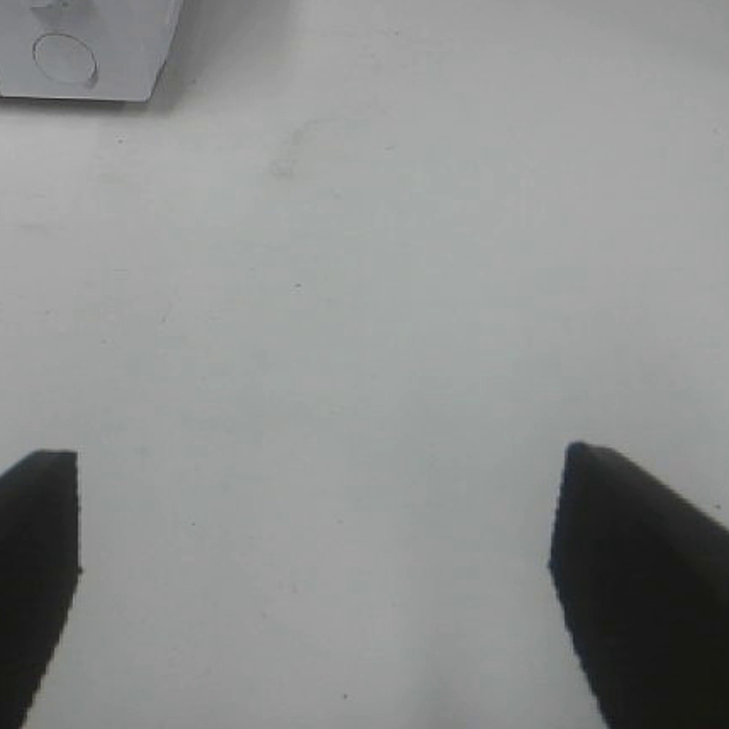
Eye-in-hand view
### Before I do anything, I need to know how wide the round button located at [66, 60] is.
It's about 3 centimeters across.

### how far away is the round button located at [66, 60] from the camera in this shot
The depth is 49 centimeters.

